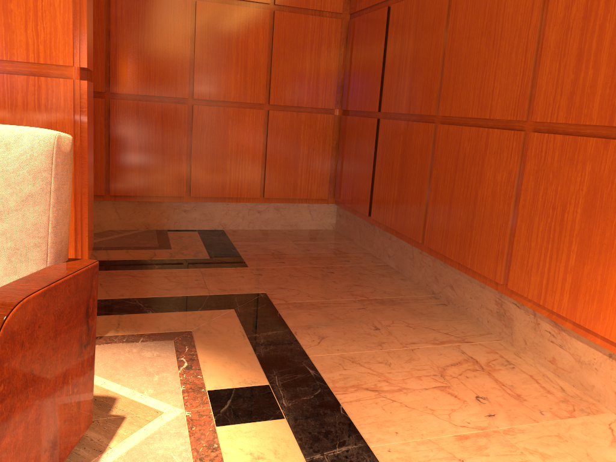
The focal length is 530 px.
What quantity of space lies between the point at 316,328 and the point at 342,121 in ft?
7.95

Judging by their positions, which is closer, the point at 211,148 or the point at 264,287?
the point at 264,287

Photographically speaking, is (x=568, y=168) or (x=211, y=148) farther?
(x=211, y=148)

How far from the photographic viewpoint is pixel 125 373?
2.10 meters

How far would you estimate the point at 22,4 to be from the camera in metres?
1.93

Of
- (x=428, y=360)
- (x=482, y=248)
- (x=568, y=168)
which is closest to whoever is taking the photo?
(x=568, y=168)

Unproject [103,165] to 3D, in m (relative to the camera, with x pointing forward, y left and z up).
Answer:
(4.18, 1.60, 0.35)

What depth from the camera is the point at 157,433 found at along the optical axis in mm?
1742

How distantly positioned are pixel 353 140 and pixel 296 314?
2.00m

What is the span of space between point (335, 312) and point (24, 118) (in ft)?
5.78

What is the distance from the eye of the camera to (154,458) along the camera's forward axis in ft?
5.32

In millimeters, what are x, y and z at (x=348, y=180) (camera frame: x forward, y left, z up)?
(4511, -344, 245)

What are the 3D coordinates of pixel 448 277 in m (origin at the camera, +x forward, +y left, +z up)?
(3.16, -0.83, -0.40)

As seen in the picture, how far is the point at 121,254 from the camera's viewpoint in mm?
3676

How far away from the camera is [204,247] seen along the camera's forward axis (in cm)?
401

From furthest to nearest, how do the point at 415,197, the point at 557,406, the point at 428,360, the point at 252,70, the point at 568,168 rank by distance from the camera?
the point at 252,70
the point at 415,197
the point at 428,360
the point at 568,168
the point at 557,406

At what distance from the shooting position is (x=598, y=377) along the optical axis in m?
2.14

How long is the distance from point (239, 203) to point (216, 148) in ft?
1.70

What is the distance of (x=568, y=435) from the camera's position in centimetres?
190

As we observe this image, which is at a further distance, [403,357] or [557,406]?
[403,357]

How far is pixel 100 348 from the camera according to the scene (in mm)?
2296

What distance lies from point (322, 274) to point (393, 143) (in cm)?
104

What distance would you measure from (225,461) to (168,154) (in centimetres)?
307
